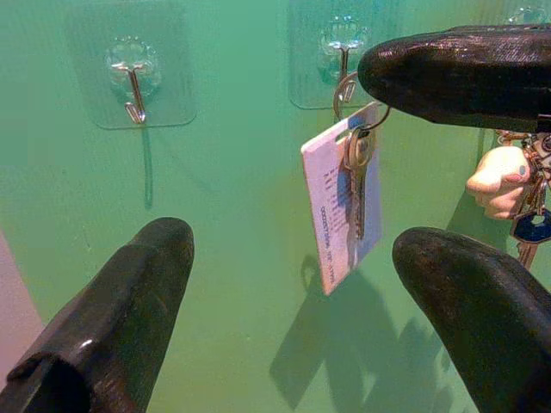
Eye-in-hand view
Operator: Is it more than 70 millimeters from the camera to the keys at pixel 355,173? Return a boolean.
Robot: true
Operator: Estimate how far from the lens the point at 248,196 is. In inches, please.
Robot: Approximately 8.0 inches.
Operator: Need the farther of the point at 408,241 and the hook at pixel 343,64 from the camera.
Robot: I'd go with the hook at pixel 343,64.
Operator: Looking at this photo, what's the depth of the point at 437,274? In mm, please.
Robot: I'd estimate 85 millimeters.
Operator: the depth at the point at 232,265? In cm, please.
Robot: 22.3 centimeters, roughly.
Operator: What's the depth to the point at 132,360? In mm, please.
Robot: Looks like 64 millimeters.
